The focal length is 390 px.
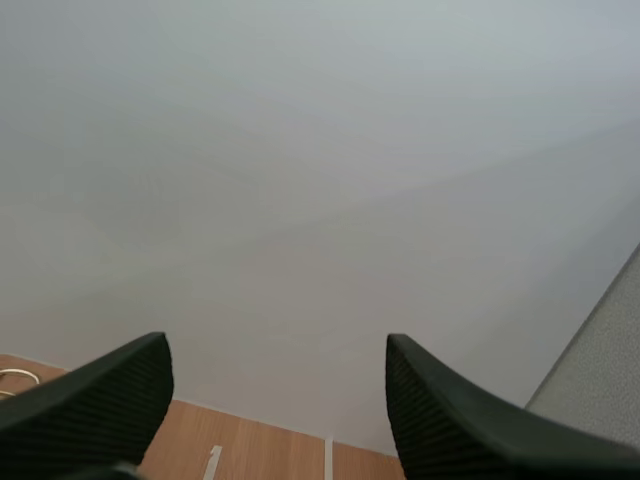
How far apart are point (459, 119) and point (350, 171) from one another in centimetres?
13.0

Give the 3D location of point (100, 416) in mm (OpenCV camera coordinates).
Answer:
(-46, 36, 80)

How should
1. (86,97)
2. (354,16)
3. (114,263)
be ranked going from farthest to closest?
1. (114,263)
2. (86,97)
3. (354,16)

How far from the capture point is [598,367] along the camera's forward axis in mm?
487

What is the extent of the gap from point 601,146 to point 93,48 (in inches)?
21.83

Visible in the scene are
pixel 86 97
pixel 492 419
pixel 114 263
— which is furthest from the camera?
pixel 114 263

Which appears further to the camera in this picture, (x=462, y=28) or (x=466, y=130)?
(x=466, y=130)

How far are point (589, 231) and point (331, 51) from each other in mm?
370

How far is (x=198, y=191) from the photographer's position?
1.488 ft

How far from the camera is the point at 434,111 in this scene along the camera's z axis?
0.41 metres

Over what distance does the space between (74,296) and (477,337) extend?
54.7 cm

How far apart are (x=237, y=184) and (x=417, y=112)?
0.22m

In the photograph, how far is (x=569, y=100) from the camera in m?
0.41

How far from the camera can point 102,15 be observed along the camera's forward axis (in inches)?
15.07

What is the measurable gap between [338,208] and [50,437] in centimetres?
40.4

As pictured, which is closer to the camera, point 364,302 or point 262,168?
point 262,168

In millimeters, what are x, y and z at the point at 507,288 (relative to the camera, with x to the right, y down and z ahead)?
(238, 57, 497)

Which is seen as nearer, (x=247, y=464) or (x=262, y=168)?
(x=262, y=168)

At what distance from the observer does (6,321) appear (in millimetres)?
533

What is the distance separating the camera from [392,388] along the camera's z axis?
10.6cm

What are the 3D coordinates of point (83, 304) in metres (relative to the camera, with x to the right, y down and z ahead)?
(-0.323, 0.082, 0.519)

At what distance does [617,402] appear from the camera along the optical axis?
45.5 cm

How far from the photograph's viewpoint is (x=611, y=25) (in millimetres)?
381
